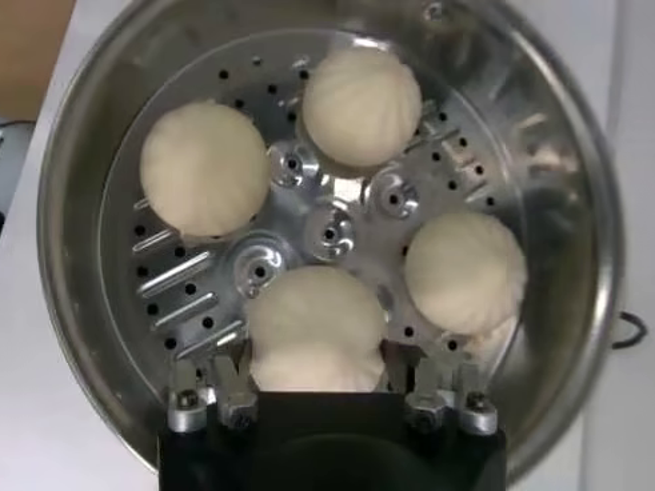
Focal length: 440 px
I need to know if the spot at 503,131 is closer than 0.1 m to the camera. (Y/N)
N
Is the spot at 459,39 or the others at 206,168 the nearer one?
The others at 206,168
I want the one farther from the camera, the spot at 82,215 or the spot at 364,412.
The spot at 82,215
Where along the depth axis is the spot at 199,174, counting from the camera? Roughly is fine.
0.22 m
